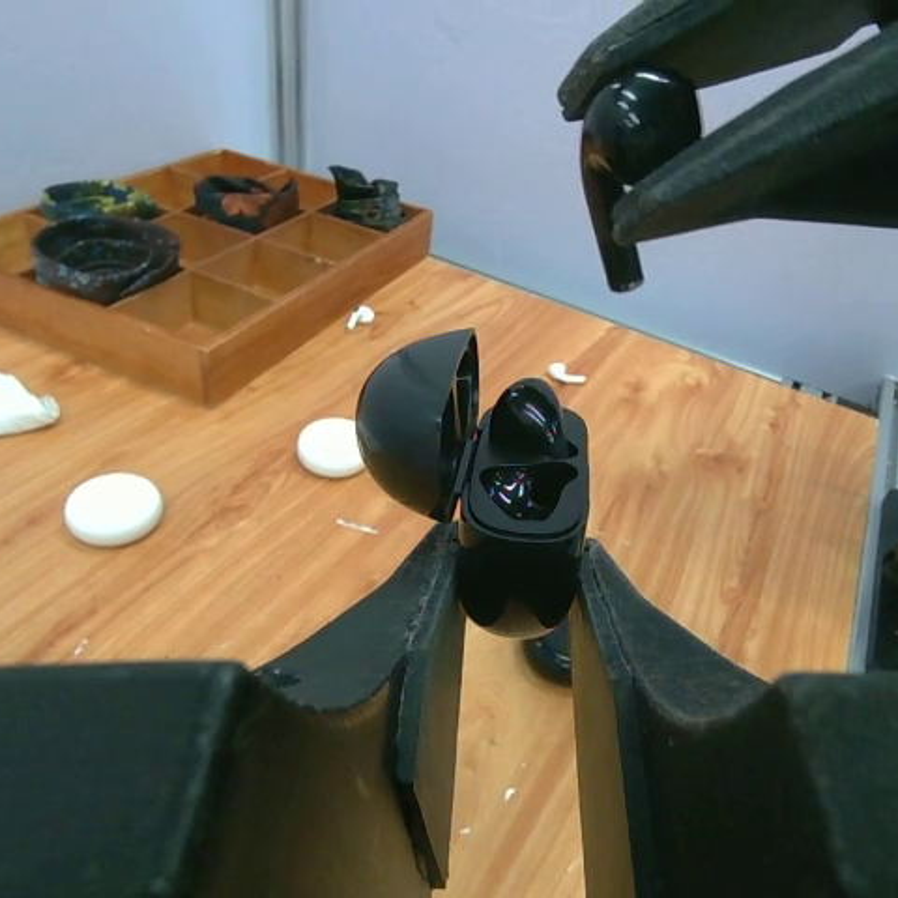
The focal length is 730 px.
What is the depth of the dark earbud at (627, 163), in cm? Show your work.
Physical size ≈ 2.4 cm
Edges: (597, 239), (664, 73)
Apparent size = √((664 − 597)² + (239 − 73)²) = 179 px
Depth = focal length × physical size / apparent size = 730 × 2.4 / 179 = 9.8 cm
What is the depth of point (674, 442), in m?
0.575
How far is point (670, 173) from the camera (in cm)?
9.8
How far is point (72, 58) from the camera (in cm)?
62.0
